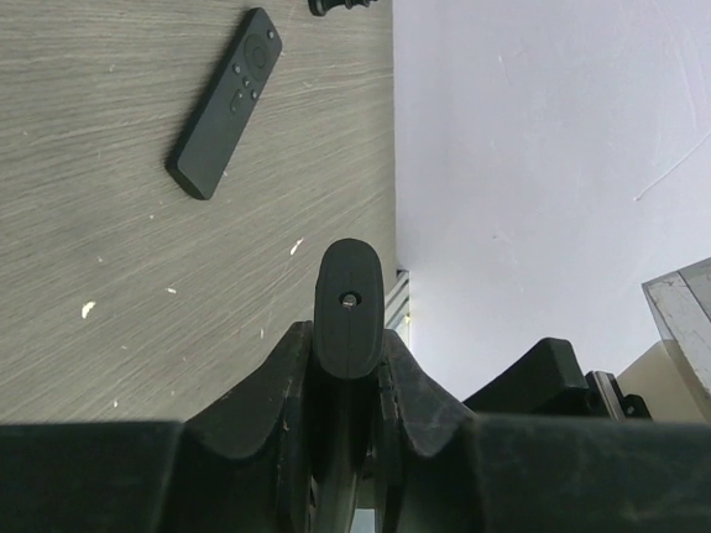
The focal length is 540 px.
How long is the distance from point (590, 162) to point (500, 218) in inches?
5.22

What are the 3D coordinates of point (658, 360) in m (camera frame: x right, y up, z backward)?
(0.097, -0.030, -0.172)

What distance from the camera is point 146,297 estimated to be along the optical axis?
0.327 m

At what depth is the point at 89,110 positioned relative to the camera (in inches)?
10.82

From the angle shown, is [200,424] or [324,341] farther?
[324,341]

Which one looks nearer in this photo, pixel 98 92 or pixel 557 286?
pixel 98 92

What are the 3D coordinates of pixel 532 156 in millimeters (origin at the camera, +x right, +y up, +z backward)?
(227, 142, -689)

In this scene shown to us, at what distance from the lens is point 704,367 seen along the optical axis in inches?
4.90

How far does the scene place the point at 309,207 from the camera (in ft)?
1.680

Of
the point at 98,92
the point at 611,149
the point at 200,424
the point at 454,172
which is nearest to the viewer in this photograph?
the point at 200,424

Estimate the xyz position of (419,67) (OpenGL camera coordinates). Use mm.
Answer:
(83, 258, -692)

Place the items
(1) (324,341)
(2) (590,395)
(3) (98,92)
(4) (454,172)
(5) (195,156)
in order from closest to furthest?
(1) (324,341)
(2) (590,395)
(3) (98,92)
(5) (195,156)
(4) (454,172)

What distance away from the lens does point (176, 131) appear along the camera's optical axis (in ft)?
1.098

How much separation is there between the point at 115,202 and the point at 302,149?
0.724ft

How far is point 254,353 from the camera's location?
44.7cm

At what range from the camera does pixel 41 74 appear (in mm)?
248

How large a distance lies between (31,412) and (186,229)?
0.143 meters

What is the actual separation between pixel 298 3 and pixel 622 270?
523 millimetres

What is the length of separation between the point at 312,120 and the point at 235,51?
14.2 centimetres

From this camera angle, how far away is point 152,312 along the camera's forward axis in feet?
1.090

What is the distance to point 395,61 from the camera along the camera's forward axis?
27.27 inches

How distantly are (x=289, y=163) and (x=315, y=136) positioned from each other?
54 millimetres

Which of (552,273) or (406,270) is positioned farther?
(406,270)
